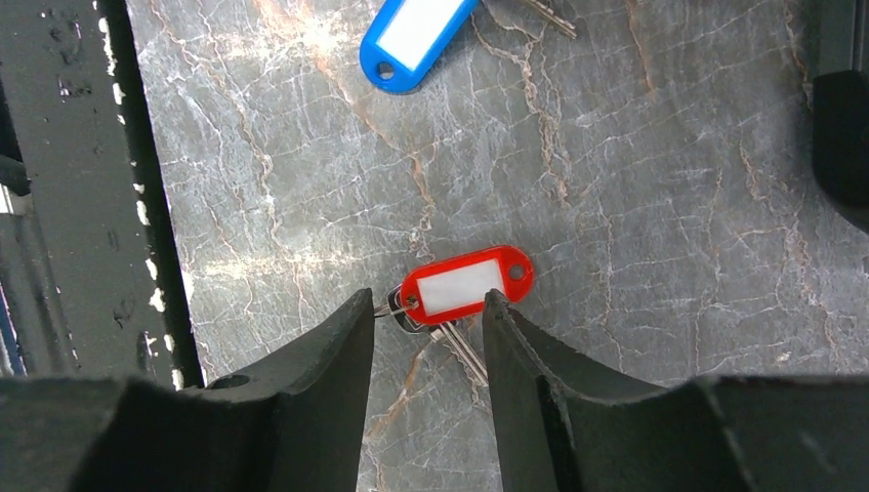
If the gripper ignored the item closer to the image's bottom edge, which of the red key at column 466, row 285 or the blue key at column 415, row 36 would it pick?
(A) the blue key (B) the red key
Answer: (A) the blue key
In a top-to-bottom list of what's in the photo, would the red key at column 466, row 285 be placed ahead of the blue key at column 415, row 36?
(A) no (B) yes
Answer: (A) no
